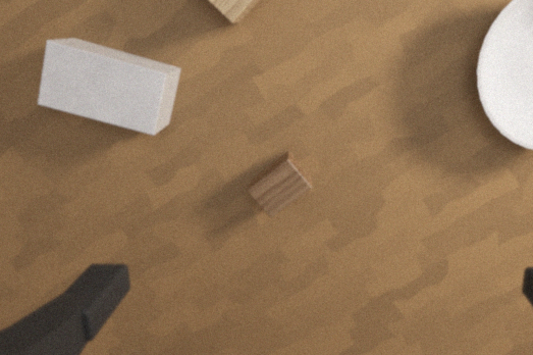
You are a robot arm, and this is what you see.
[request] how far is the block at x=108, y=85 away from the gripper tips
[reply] 12.0 inches
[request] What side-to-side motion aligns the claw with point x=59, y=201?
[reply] 9.7 inches to the left
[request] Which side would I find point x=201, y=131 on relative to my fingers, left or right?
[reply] left
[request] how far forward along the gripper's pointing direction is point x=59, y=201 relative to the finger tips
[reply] 11.7 inches
